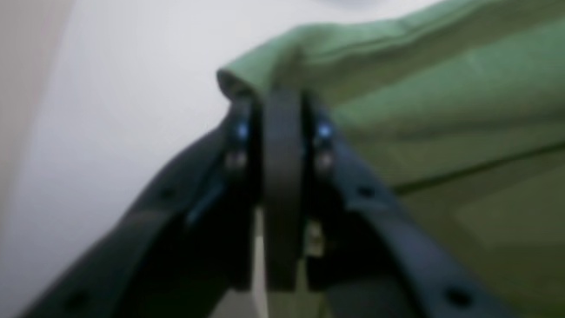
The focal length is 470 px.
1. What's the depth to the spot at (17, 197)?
roughly 258 mm
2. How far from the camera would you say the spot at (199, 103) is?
roughly 241 mm
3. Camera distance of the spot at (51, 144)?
roughly 255 mm
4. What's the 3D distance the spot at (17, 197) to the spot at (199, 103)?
roughly 116 mm
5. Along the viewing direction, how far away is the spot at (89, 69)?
roughly 251 mm
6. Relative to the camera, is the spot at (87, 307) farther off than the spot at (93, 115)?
nope
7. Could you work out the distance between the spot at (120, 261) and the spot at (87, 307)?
roughly 9 mm
